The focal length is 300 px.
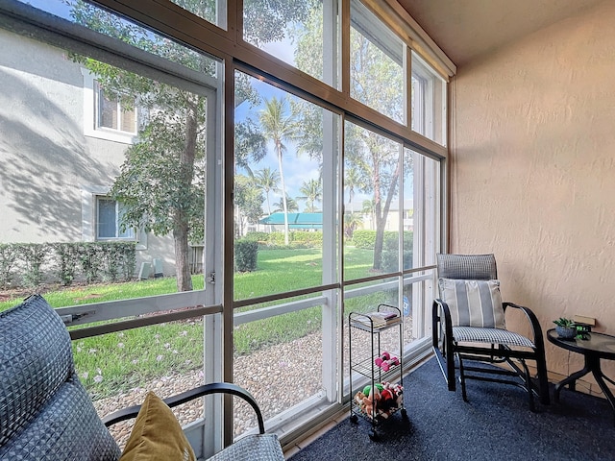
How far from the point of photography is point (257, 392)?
173 centimetres

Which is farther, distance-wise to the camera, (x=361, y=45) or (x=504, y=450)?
(x=361, y=45)

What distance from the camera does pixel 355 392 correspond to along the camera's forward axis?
2.23 meters

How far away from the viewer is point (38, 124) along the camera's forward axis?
3.49 feet

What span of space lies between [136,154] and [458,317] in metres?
2.73

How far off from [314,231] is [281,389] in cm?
104

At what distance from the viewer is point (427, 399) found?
2.26 metres

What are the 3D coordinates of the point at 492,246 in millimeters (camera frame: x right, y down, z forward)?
(1914, 164, 3061)

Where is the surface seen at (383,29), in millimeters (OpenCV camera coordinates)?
(663, -1748, 2568)

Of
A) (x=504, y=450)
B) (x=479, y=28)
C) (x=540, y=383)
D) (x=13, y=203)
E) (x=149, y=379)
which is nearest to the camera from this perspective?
(x=13, y=203)

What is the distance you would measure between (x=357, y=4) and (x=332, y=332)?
8.21ft

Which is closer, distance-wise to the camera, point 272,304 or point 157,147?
point 157,147

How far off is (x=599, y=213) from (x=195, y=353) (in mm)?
3269

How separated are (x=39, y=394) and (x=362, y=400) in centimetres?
175

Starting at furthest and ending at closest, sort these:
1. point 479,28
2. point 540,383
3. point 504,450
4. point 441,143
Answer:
point 441,143, point 479,28, point 540,383, point 504,450

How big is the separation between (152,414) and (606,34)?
4.03 m

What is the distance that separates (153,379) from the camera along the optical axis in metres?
1.34

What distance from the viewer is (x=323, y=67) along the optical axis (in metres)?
2.11

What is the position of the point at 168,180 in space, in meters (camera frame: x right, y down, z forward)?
(-0.66, -0.24, 1.40)

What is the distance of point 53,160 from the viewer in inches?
43.0

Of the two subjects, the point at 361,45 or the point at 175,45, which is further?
the point at 361,45

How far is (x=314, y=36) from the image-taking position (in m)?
2.05

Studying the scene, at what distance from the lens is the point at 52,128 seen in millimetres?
1089
